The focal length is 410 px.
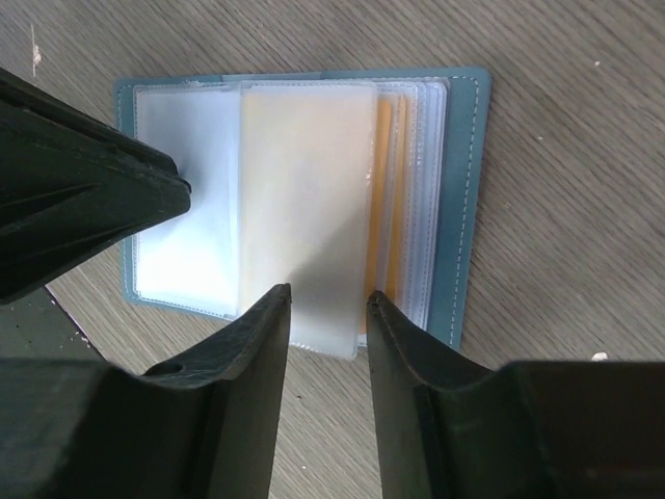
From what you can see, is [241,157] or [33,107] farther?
[241,157]

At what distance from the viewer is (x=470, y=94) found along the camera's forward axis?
0.130 meters

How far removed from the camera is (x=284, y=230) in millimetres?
153

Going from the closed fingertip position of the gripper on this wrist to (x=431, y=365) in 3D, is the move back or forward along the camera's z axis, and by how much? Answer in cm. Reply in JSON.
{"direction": "back", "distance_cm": 7.1}

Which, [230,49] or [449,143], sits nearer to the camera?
[449,143]

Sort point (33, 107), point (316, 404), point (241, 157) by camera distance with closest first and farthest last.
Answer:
point (33, 107)
point (241, 157)
point (316, 404)

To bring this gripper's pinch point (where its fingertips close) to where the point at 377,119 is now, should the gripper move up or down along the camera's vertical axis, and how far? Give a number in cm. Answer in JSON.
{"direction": "up", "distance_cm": 6.0}

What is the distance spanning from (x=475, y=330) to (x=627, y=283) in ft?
0.166

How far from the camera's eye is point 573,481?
0.029 metres

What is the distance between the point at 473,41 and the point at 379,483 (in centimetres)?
17.9

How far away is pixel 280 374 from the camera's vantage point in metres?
0.127

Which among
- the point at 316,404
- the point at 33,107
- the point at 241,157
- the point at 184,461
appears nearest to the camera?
the point at 184,461

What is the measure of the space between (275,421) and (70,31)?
19.6cm

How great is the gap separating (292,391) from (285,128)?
114 mm

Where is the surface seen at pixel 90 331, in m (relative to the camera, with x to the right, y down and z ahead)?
(-0.134, 0.045, 0.222)

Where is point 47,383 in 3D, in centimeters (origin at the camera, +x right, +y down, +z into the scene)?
(-2.4, 1.1, 3.3)

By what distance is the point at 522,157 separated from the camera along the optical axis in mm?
134

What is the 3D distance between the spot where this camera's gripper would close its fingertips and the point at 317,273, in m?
0.010

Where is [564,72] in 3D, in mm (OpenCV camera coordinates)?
(72, -55, 125)

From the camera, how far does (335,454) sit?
0.601 feet

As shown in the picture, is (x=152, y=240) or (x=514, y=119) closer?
(x=514, y=119)

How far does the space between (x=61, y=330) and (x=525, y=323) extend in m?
0.240

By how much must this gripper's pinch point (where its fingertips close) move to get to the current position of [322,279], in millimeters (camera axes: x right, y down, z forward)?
(-1, -7, 2)

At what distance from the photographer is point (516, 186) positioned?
0.136 metres

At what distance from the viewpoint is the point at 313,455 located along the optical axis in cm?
18.7

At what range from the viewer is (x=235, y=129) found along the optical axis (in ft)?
0.514
